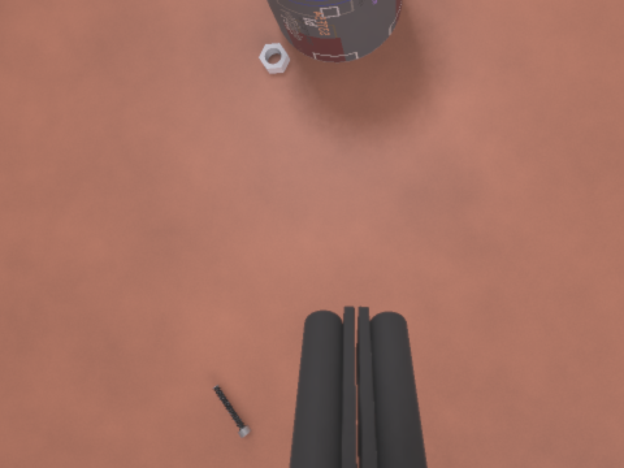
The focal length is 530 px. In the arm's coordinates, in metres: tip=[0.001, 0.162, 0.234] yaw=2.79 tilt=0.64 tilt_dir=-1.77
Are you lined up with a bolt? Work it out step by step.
Bolt: at (232, 412)
Spot straight below the gripper: (382, 296)
Offset right in the picture ~ -0.072 m
Offset up in the picture ~ -0.058 m
Picture right, in the arm's axes = (cos(yaw), sin(yaw)) = (cos(2.79), sin(2.79)) = (-0.939, 0.344)
Picture up, in the arm's axes = (-sin(yaw), cos(yaw)) = (-0.344, -0.939)
Move = offset right * picture right + offset up * picture up = -0.072 * (-0.939, 0.344) + (-0.058) * (-0.344, -0.939) = (0.088, 0.030) m
Target = tip + move = (0.001, 0.162) + (0.088, 0.030) = (0.089, 0.192) m
Length of the move = sqrt(0.088**2 + 0.030**2) = 0.093 m
Lined up (within 0.02 m)? 0.093 >= 0.02, so no
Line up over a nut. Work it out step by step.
Nut: at (268, 52)
Spot straight below the gripper: (382, 296)
Offset right in the picture ~ -0.061 m
Offset up in the picture ~ 0.123 m
Picture right, in the arm's axes = (cos(yaw), sin(yaw)) = (cos(2.79), sin(2.79)) = (-0.939, 0.344)
Picture up, in the arm's axes = (-sin(yaw), cos(yaw)) = (-0.344, -0.939)
Move = offset right * picture right + offset up * picture up = -0.061 * (-0.939, 0.344) + 0.123 * (-0.344, -0.939) = (0.015, -0.136) m
Target = tip + move = (0.001, 0.162) + (0.015, -0.136) = (0.016, 0.026) m
Length of the move = sqrt(0.015**2 + (-0.136)**2) = 0.137 m
Already lined up (within 0.02 m)? 0.137 >= 0.02, so no
